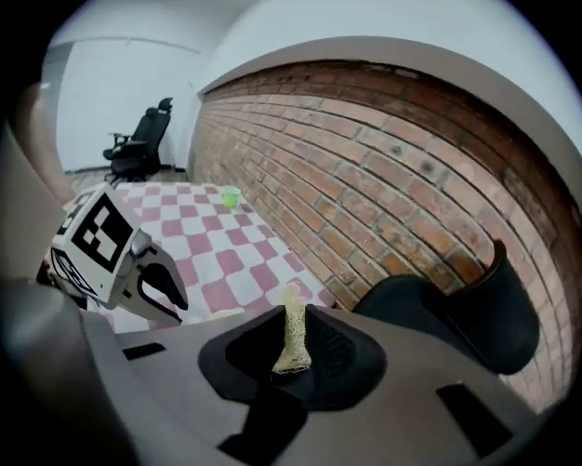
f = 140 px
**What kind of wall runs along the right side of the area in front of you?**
It is an exposed brick wall in reddish-brown tones.

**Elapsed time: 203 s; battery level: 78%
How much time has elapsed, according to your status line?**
203 s

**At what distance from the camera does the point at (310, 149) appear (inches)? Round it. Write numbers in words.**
eighteen inches

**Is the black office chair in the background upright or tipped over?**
Upright

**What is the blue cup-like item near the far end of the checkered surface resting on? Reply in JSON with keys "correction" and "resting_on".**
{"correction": "the cup-like item is green, not blue", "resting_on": "the checkered surface"}

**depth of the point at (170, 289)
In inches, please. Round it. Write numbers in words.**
seven inches

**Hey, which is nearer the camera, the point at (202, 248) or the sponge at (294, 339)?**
the sponge at (294, 339)

